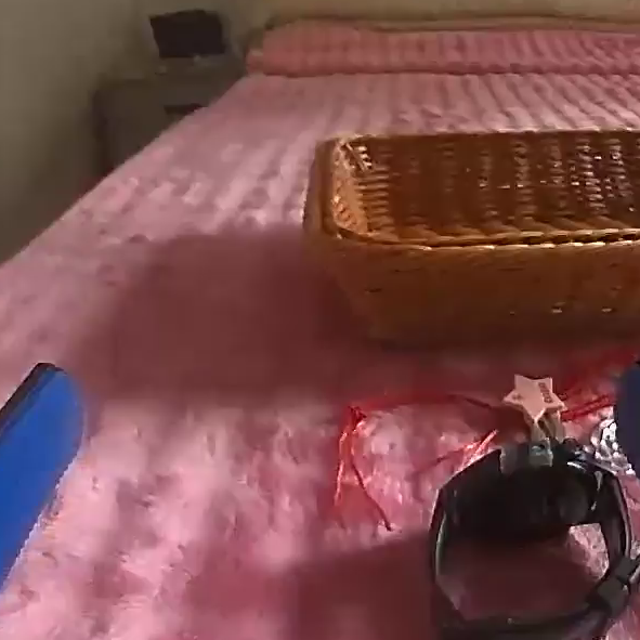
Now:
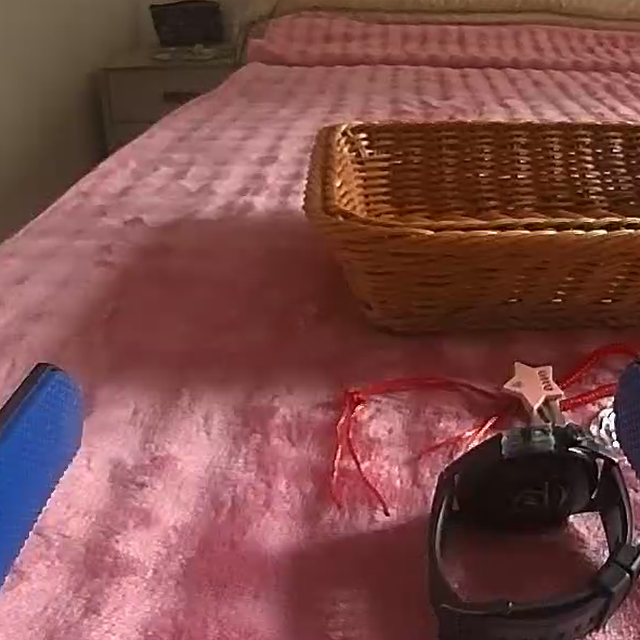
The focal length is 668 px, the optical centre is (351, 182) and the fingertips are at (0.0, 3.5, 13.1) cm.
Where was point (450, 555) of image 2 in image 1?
[451, 570]
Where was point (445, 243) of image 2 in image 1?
[443, 258]
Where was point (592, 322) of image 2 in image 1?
[594, 330]
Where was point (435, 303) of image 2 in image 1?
[435, 318]
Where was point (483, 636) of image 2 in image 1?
out of view
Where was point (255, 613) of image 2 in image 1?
[259, 630]
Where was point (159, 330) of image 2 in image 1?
[162, 350]
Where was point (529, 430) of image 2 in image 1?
[527, 445]
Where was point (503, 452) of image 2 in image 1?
[501, 468]
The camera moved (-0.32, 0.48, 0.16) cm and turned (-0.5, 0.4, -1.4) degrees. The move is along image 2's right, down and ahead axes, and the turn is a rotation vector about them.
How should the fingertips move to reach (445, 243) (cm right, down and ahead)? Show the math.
Match in image 1: (443, 258)
Lens distortion: too large to triangulate
Depth by eye ≈ 25.5 cm
Right of the camera = (x - centre x) · depth / focal length = (445 - 351) · 25.5 / 668 = 3.6 cm
Down from the camera = (y - centre y) · depth / focal length = (243 - 182) · 25.5 / 668 = 2.3 cm
Offset = (right, down, depth) - fingertips = (3.6, 2.3, 25.5) - (0.0, 3.5, 13.1) = (3.6, -1.2, 12.4) cm
Between the fingers? no
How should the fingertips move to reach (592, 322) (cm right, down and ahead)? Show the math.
Match in image 1: (594, 330)
Lens distortion: too large to triangulate
Depth by eye ≈ 29.5 cm
Right of the camera ≈ 11.4 cm
Down from the camera ≈ 6.6 cm
Offset = (right, down, depth) - fingertips = (11.4, 6.6, 29.5) - (0.0, 3.5, 13.1) = (11.4, 3.1, 16.4) cm
Between the fingers? no
